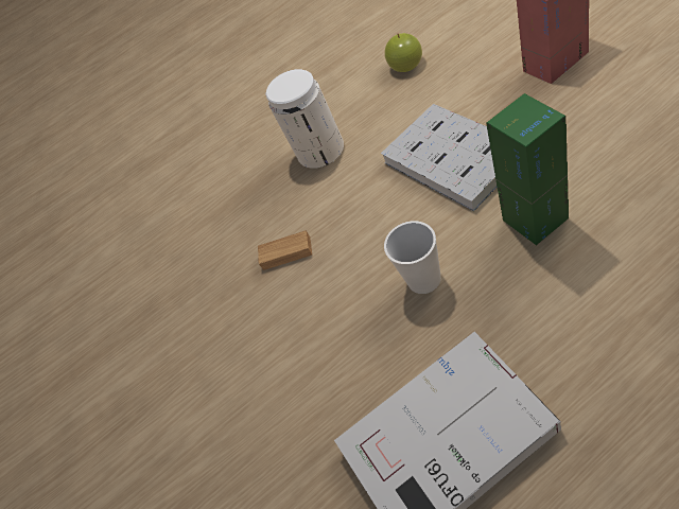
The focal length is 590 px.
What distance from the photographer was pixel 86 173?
4.080ft

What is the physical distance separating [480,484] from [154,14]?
1442 mm

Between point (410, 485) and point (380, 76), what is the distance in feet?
2.502

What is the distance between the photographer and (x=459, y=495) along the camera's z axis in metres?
0.617

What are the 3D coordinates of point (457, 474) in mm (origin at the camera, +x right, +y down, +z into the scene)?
(129, 239, 630)

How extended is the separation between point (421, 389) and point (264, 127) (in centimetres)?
64.8

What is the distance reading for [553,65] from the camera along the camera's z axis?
36.88 inches

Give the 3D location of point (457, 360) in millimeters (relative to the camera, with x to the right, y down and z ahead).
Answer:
(144, 128, 706)

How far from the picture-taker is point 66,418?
0.890m

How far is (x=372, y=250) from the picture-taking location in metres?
0.882

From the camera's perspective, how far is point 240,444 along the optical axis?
2.526ft

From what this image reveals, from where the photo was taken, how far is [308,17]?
1.326 metres

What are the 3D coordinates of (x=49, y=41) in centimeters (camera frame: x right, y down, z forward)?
(-79.6, -58.6, 167.4)

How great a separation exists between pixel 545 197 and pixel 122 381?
66.0cm

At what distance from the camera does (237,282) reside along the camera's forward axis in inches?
36.80

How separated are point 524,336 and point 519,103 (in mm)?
287

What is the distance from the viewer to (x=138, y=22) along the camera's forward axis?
157.4cm

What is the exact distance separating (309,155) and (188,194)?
0.255m
